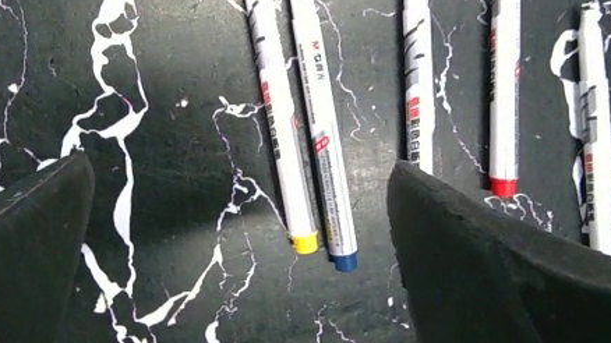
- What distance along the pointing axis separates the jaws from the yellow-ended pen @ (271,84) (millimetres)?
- Roughly 53 mm
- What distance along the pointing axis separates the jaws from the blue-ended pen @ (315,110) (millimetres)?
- Roughly 48 mm
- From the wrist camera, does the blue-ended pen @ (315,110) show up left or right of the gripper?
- Right
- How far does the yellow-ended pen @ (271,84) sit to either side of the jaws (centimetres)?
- 1.2 cm to the right
